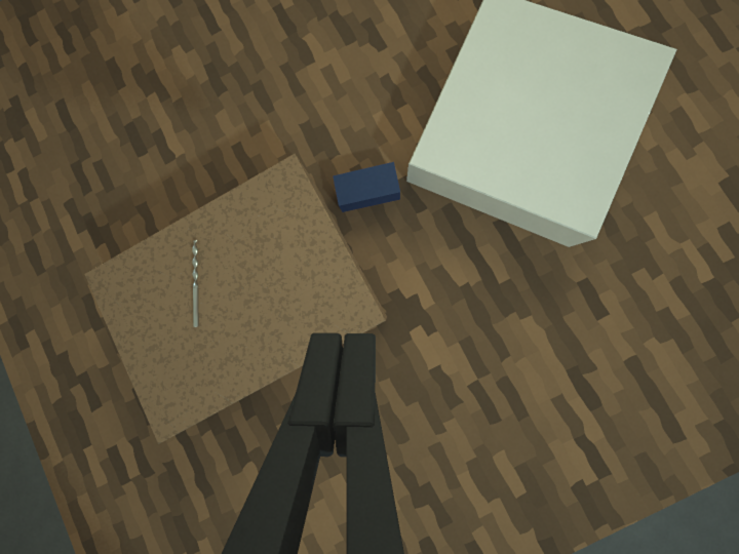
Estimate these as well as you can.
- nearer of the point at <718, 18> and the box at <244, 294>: box at <244, 294>
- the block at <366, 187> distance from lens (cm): 25.0
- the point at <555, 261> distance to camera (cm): 25.2
